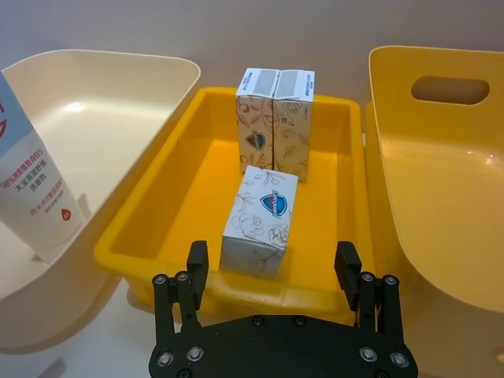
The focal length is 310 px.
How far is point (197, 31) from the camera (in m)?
0.375
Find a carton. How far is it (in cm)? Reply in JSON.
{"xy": [256, 232], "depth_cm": 16.9}
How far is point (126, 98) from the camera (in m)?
0.450
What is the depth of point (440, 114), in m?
0.359
